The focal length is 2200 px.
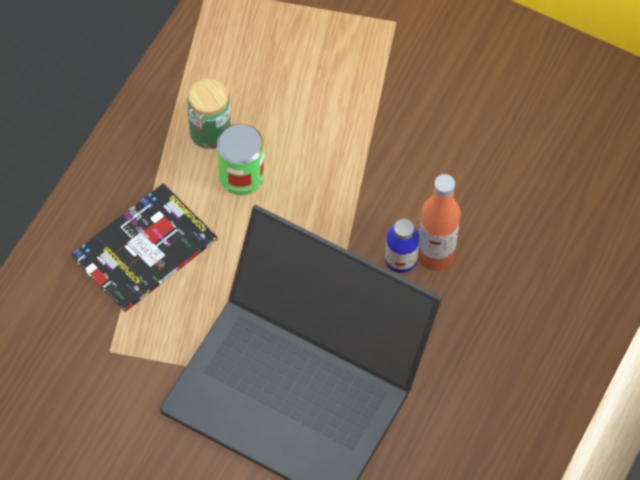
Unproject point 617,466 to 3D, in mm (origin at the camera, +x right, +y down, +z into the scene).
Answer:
(506, 385, 3742)

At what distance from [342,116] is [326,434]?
22.52 inches

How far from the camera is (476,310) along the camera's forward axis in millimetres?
3463

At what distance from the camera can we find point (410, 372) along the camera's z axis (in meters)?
3.357

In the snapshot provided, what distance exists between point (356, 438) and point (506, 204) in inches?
18.98

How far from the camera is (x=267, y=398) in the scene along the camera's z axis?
3373 mm

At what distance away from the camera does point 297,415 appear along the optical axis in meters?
3.360

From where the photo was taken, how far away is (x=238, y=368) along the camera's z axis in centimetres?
339.6

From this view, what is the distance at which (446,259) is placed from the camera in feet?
11.381

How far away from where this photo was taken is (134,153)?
358.7 centimetres

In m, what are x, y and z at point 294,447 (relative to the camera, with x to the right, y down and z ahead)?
(-0.039, 0.315, 3.337)

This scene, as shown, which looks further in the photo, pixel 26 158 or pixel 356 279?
pixel 26 158

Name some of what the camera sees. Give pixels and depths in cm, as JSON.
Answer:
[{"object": "bottle", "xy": [402, 246], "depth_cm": 342.1}, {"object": "book", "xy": [144, 247], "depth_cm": 349.3}]

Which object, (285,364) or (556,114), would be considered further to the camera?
(556,114)

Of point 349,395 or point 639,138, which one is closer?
point 349,395

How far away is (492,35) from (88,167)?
2.348 ft

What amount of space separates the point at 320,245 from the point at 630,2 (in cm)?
69.4

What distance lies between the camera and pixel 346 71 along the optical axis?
3.665m
